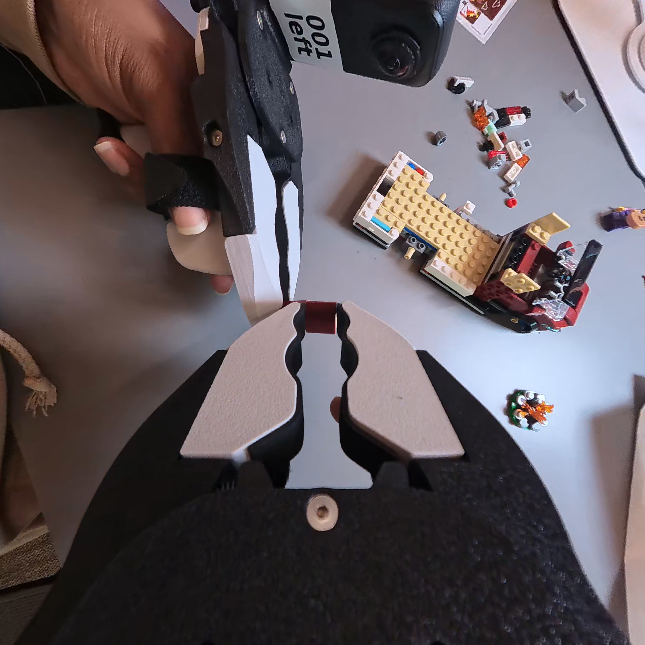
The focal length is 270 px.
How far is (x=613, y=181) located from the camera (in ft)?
0.854

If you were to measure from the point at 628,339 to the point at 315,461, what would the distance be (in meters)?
0.302

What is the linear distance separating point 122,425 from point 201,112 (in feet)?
0.618

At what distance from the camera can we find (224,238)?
0.131 metres

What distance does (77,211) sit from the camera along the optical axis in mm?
187

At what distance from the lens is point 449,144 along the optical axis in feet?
0.776

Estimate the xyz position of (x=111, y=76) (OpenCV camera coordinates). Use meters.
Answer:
(-0.091, -0.106, 0.117)

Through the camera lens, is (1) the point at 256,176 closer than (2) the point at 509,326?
Yes

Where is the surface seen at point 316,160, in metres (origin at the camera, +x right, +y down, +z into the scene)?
(-0.005, -0.129, 0.217)

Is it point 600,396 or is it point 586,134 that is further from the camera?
point 586,134

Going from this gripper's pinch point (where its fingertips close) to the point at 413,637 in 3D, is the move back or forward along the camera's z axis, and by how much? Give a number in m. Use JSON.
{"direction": "back", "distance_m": 0.107}

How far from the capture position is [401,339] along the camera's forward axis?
10.1 centimetres

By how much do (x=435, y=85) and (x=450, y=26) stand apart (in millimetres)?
164

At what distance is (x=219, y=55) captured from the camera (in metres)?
0.099

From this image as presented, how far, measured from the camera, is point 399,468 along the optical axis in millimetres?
60

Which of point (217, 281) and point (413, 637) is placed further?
point (217, 281)

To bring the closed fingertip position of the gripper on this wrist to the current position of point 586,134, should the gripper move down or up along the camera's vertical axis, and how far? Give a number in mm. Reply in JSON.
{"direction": "up", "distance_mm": 173}

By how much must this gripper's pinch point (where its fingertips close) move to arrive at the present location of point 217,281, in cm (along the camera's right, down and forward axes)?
(-6.6, -1.8, 2.6)

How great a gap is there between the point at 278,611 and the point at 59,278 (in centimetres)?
23.3

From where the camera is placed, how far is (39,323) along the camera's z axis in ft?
0.582

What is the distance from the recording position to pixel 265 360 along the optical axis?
0.090m

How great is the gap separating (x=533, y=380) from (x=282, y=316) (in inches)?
9.20

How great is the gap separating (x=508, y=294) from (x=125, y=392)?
27.2 cm

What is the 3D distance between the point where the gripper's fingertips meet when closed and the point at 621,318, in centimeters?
29.5

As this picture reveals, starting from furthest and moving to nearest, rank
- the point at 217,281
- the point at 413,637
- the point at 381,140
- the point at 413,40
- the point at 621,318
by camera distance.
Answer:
the point at 621,318, the point at 381,140, the point at 217,281, the point at 413,40, the point at 413,637

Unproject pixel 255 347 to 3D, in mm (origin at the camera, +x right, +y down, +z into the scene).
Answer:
(-24, 9, 96)

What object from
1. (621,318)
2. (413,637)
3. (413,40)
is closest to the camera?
(413,637)
